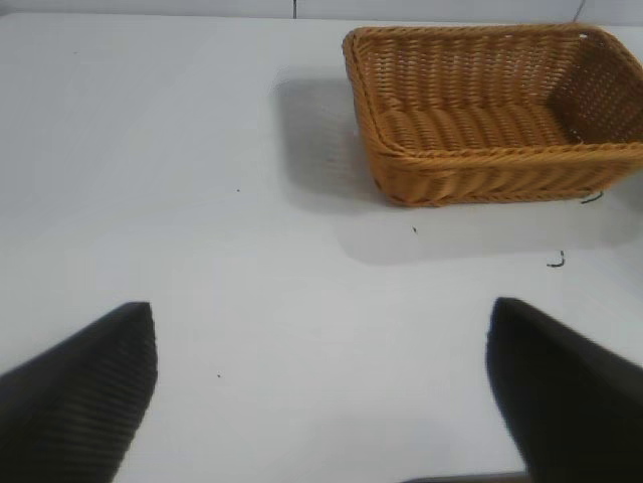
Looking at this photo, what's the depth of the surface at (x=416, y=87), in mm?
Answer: 542 mm
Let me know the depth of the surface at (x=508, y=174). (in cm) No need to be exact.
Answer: 43 cm
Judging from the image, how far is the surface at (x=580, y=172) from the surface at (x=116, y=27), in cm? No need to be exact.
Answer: 54 cm
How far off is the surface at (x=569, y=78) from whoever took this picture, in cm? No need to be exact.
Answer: 55 cm
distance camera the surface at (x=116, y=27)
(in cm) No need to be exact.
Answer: 62 cm
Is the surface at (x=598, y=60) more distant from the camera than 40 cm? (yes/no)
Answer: Yes
